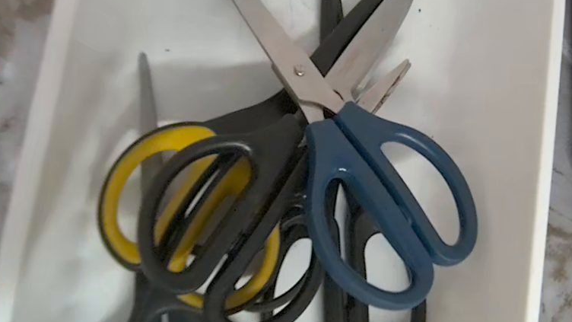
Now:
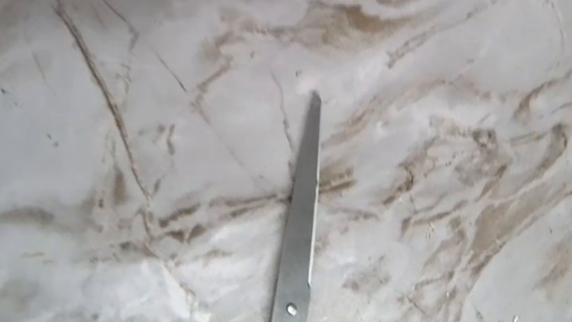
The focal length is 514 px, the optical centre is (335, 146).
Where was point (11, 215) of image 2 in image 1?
out of view
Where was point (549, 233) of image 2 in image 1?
out of view
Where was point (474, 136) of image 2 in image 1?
out of view
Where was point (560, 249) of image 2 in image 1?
out of view
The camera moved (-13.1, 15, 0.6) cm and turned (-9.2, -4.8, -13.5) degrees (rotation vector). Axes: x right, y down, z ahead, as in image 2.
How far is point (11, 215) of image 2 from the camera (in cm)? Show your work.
Match in image 1: out of view, so can't triangulate
Depth by eye: about 18.3 cm
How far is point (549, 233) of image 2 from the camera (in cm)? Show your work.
Match in image 1: out of view, so can't triangulate
Depth by eye: about 22.9 cm
